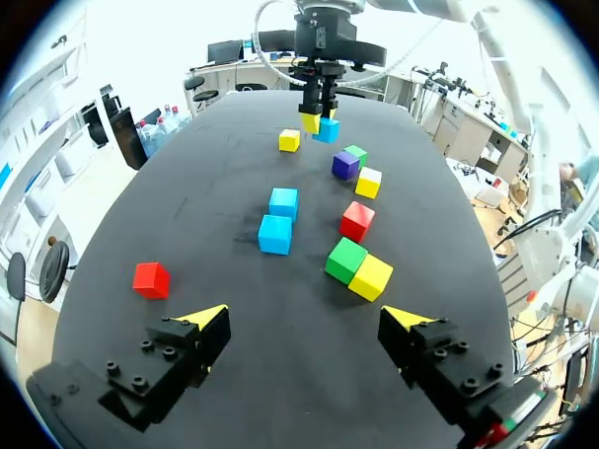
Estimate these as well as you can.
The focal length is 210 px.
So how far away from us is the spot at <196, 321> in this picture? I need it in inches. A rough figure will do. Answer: 3 in
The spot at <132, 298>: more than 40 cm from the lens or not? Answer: No
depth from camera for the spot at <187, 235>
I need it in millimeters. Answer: 239 mm
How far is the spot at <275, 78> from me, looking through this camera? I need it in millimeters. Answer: 2476 mm
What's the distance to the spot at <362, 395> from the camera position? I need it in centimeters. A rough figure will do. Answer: 13 cm
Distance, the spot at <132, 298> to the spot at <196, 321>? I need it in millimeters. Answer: 185 mm
